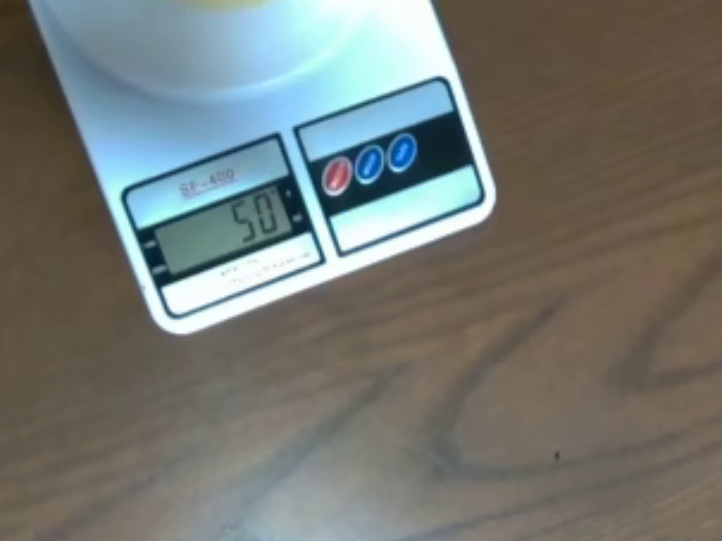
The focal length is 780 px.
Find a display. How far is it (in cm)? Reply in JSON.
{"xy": [239, 225], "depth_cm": 31.0}
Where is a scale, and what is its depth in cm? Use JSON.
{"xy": [270, 115], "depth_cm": 30.8}
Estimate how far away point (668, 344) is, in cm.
34.7
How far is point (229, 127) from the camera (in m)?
0.306
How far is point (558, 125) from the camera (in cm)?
34.4
